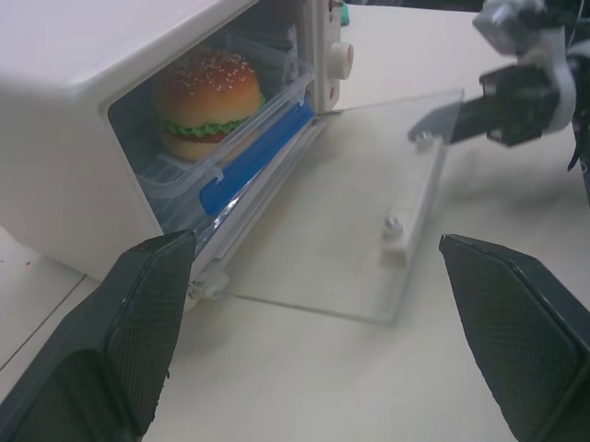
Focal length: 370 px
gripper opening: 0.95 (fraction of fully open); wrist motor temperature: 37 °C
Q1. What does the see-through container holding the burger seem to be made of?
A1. It seems to be made of clear plastic.

Q2. Work out whether the spot at pixel (143, 284) or the spot at pixel (44, 309) is the more distant one.
A2. For the spot at pixel (143, 284) versus the spot at pixel (44, 309), the deeper object is the spot at pixel (44, 309).

Q3. Estimate the true distance between the spot at pixel (332, 236) and the toaster oven at (101, 101). Answer in cm.
A3. Straight-line distance, the spot at pixel (332, 236) to the toaster oven at (101, 101): 20.9 cm.

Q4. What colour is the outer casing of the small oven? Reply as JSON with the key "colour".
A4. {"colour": "white"}

Q5. What distance separates the spot at pixel (398, 287) from the camera? Answer in cm.
A5. In this image, the depth of the spot at pixel (398, 287) is roughly 27.1 cm.

Q6. What is the depth value of the toaster oven at (101, 101)? Answer in cm.
A6. In this image, the depth of the toaster oven at (101, 101) is roughly 14.2 cm.

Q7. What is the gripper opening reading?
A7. 0.95 of fully open

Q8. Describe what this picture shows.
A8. A white toy-like oven with its door open holds a burger in a clear container, with dark gripper fingers in the foreground and another robotic gripper near the door.

